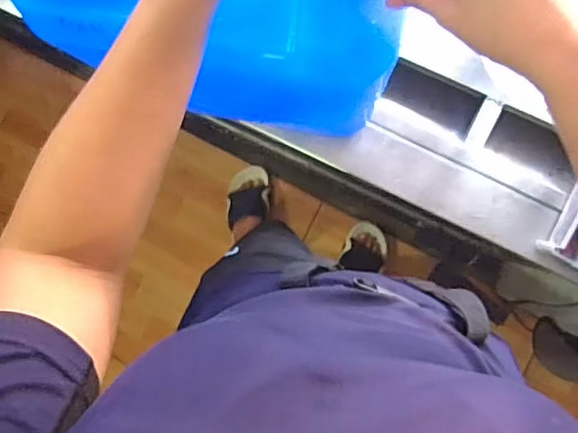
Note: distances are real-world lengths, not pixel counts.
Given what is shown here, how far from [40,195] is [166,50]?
0.11m

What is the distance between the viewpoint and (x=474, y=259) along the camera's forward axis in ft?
4.51

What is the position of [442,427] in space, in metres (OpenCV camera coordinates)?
(0.061, 0.083, 0.230)

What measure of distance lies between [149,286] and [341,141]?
82.5cm

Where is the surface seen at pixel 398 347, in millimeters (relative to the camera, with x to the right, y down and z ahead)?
(67, 79, 350)

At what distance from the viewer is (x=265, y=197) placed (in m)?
1.35

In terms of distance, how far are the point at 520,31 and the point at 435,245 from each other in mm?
1126

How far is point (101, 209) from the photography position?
319 millimetres

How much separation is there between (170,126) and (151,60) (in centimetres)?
4.2

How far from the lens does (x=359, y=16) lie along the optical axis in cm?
37.8

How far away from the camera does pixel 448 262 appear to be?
54.77 inches

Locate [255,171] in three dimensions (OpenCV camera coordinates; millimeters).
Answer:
(-84, -114, 1347)

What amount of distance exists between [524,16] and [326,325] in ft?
0.70

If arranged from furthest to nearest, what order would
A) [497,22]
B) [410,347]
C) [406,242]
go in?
[406,242]
[410,347]
[497,22]

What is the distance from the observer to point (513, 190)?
2.471 ft

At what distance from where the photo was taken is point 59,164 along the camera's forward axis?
313 millimetres

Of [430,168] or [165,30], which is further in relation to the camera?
[430,168]

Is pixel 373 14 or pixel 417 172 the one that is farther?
pixel 417 172

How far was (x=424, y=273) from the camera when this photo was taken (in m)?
1.33

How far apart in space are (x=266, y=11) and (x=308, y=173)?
0.99 meters

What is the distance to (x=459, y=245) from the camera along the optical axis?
4.519 ft

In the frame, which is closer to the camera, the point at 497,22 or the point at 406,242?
the point at 497,22

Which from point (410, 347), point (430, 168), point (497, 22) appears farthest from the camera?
point (430, 168)
